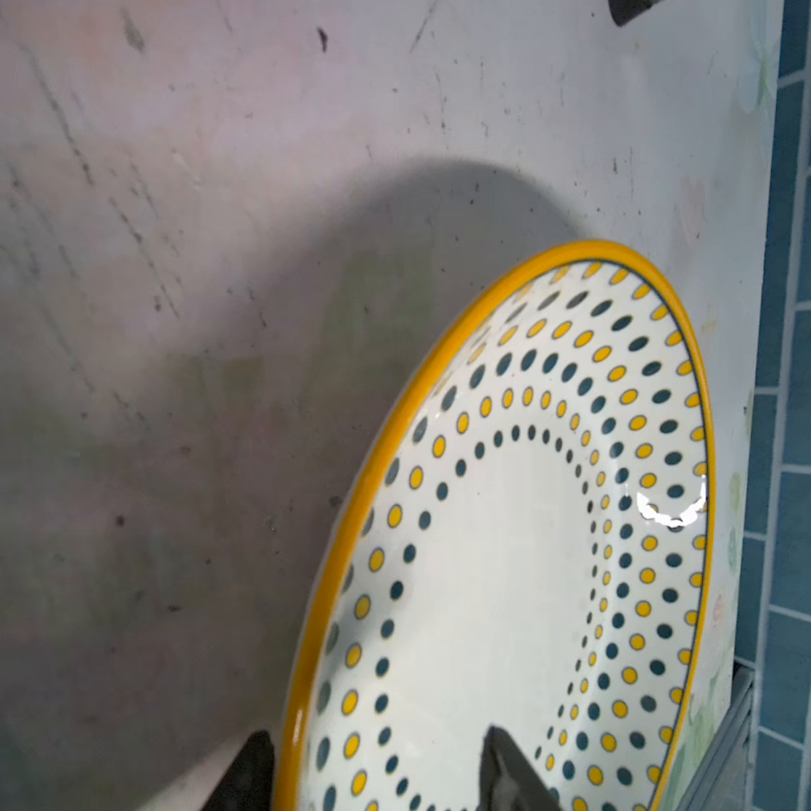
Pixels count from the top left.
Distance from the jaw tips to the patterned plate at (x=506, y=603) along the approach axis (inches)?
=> 2.6 inches
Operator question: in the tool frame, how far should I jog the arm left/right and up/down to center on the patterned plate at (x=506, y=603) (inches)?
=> 1.7 inches to the right and 1.1 inches down
